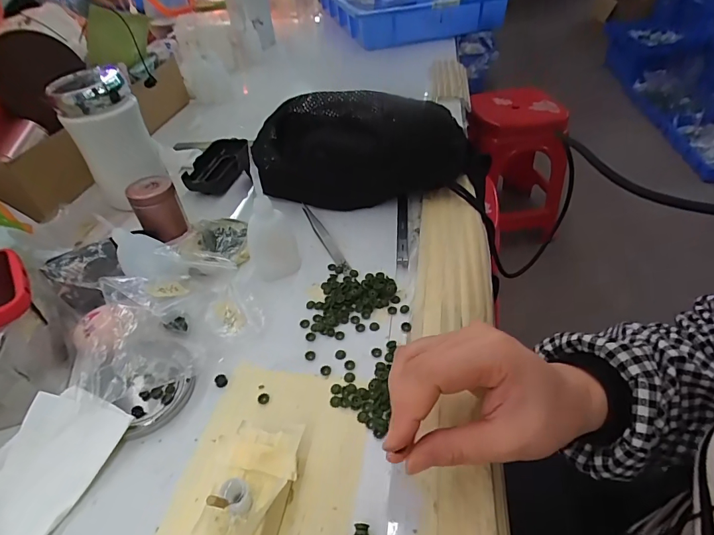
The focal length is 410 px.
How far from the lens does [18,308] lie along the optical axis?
275mm

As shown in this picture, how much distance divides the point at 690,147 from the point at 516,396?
7.498ft

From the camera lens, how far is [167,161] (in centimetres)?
56.7

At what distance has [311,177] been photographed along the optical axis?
17.42 inches

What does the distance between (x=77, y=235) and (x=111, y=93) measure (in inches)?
6.26

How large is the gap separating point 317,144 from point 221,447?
1.039 feet

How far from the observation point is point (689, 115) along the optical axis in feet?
6.96

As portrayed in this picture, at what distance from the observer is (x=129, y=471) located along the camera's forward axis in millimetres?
267

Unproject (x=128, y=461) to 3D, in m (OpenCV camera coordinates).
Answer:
(-0.151, 0.129, 0.272)

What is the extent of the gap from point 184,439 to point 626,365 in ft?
0.96

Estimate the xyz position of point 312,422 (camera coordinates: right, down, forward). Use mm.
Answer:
(-31, 107, 283)

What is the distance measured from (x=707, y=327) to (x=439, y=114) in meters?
0.30

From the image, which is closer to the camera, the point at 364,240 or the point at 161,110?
the point at 364,240

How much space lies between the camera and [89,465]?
0.26m

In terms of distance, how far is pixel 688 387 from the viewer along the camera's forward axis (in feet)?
0.92

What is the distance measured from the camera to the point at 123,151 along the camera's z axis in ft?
1.51

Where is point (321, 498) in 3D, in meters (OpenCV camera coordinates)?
(-0.022, 0.139, 0.247)

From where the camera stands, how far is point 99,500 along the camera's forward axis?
25.6 cm

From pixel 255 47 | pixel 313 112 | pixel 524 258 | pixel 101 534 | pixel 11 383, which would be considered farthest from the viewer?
pixel 524 258

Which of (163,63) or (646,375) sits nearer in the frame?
(646,375)

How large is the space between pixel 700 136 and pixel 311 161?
2325 mm

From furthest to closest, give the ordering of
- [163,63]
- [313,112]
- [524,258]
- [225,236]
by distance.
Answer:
[524,258] > [163,63] > [313,112] > [225,236]

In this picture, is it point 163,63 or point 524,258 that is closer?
point 163,63
